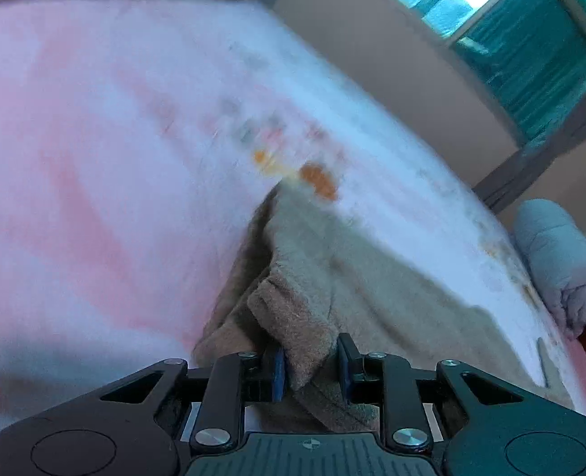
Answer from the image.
Q1. Based on this photo, what's the distance between the spot at (306, 94) and the spot at (204, 281)? In meters, please. Leave out the unit.
A1. 0.477

Q2. If you stretched a string from the spot at (339, 58) straight to the spot at (488, 215), how long would it be? In meters, please. Leave out the unit.
A2. 0.997

Q3. I'm checking: the spot at (204, 281) further than 0.08 m from the camera? Yes or no?
A3. Yes

Q4. Estimate the distance that separates the spot at (96, 24) and the spot at (528, 300). In meters, please. Leave out the unit.
A4. 1.070

Q5. Tell me how far into the scene the spot at (488, 215) sits, measured from the camera. In meters, please. Leave out the unit.
A5. 1.222

Q6. ok so the spot at (96, 24) and the spot at (528, 300), which one is further away from the camera in this shot
A6. spot at (528, 300)

Q7. Of the spot at (339, 58) and the spot at (306, 94), which sits deeper in the scene?
A7. spot at (339, 58)

Q8. For this image, determine the depth of the spot at (289, 135). In meters, please. Leave out the unit.
A8. 0.383

